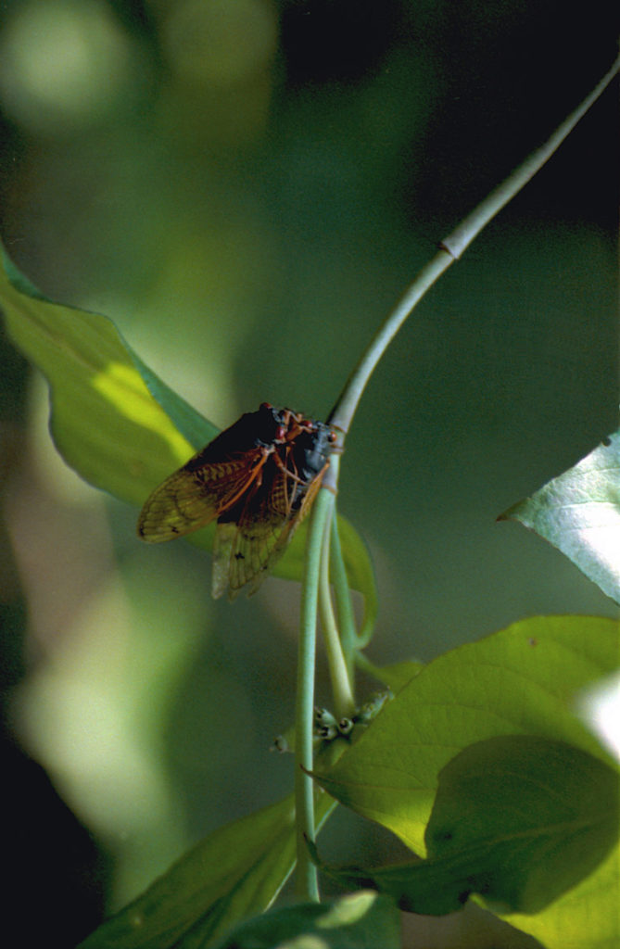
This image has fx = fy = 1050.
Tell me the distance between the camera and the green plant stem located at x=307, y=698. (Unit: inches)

It's roughly 6.8 inches from the lens.

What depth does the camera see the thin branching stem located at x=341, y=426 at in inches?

It's about 7.8 inches away.

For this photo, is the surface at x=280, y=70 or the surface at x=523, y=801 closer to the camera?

It's the surface at x=523, y=801.

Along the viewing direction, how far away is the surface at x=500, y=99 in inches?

Close to 10.5 inches.

